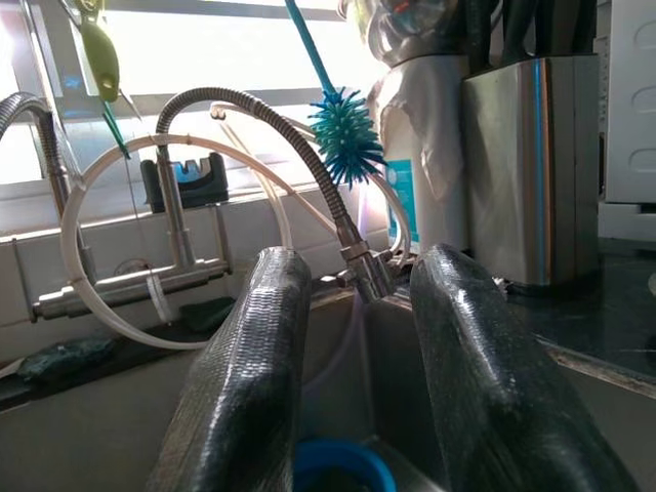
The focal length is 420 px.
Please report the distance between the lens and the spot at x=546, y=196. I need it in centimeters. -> I'd say 39.6 cm.
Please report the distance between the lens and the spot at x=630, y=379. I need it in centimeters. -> I'd say 26.6 cm.
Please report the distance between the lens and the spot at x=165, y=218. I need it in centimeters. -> I'd say 43.9 cm.
